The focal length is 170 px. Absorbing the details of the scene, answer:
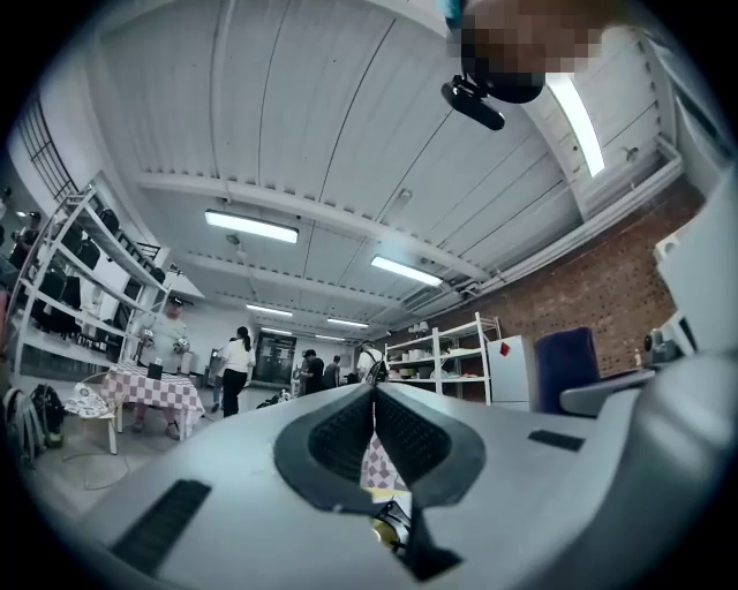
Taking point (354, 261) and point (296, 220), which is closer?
point (296, 220)

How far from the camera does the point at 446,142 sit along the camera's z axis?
1.186 meters

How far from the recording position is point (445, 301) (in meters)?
3.632

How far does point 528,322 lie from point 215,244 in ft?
18.187

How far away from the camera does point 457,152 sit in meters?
1.258

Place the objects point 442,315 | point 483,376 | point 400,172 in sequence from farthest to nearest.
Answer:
point 442,315
point 483,376
point 400,172

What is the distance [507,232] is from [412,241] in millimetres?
1462

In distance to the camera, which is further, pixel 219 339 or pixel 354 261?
pixel 219 339

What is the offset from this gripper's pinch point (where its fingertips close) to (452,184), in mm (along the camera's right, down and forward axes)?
(864, -1263, 1474)

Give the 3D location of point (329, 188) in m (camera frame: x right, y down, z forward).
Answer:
(-0.466, -1.197, 1.703)

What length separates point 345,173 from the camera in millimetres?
1545

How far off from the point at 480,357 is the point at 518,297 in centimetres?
129.6

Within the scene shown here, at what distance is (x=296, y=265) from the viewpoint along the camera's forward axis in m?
3.106

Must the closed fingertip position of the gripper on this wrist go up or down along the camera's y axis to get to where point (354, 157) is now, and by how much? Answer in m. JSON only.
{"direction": "up", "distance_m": 1.387}

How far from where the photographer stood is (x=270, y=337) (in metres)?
5.196

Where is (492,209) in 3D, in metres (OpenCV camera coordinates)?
(1.515, -1.099, 1.776)

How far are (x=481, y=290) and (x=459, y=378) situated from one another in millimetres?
1609

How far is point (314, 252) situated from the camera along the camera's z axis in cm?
276.0

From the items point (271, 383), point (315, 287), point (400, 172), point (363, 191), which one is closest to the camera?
point (400, 172)

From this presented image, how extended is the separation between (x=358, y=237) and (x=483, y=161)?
180.9 centimetres

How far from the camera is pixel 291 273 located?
3.355m

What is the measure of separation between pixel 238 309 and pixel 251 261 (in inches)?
117.73

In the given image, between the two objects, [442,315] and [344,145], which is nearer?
[344,145]

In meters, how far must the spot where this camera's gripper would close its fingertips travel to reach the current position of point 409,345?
4.113

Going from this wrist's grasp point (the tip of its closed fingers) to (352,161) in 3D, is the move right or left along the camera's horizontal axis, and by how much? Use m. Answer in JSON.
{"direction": "left", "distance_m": 0.196}

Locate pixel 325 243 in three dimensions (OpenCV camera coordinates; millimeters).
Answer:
(-703, -817, 2553)

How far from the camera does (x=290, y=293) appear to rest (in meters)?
4.091
